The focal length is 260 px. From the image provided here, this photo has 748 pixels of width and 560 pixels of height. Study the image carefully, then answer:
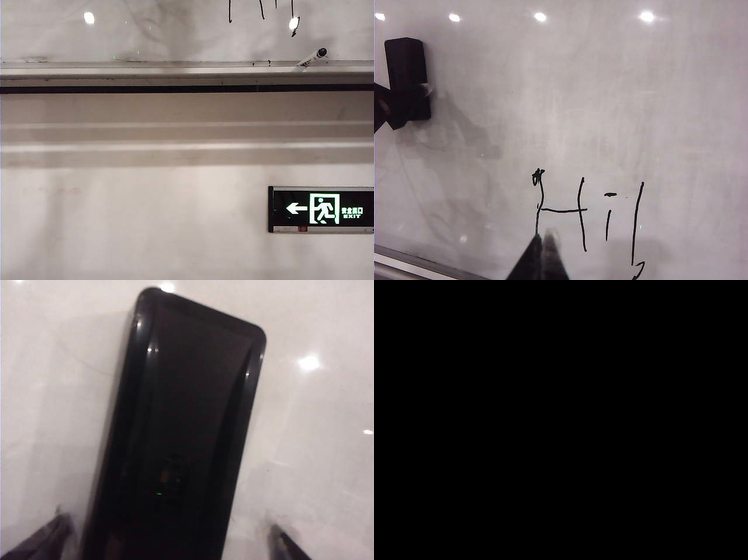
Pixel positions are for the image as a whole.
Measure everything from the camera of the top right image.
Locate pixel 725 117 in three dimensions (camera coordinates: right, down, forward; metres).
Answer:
(0.185, -0.024, 0.307)

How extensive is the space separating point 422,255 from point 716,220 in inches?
19.22

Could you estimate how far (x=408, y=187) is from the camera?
474 mm

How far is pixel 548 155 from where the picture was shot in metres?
0.384

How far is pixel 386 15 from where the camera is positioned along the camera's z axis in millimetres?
428

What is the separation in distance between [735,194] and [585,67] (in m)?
0.239

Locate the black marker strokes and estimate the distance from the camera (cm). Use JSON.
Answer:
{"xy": [581, 216], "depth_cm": 38.2}

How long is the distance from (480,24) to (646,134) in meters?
0.279

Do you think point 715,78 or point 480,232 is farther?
point 480,232

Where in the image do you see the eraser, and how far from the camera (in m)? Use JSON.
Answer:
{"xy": [407, 75], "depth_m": 0.380}

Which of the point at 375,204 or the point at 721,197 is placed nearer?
the point at 721,197

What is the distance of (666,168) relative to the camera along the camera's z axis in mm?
336

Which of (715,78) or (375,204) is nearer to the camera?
(715,78)

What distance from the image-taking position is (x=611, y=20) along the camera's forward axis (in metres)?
0.328

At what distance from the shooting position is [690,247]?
341 mm

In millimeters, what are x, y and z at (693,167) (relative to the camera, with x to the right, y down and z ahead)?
(157, 34, 326)

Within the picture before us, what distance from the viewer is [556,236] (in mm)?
399

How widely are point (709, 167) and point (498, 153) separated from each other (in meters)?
0.288

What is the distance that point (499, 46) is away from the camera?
0.380 metres
